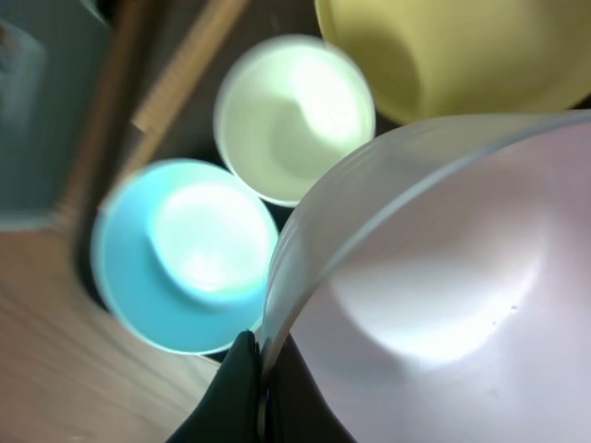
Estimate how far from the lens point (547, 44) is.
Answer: 25.4 cm or so.
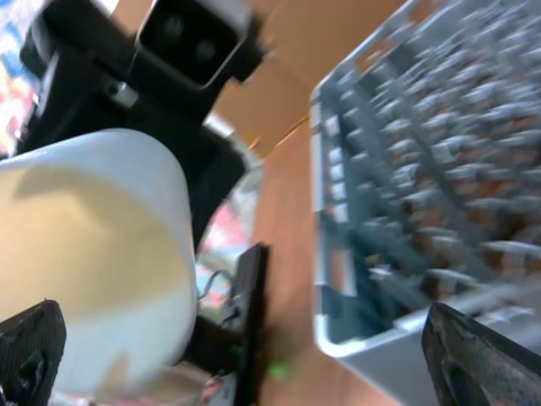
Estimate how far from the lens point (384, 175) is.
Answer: 41.5 cm or so.
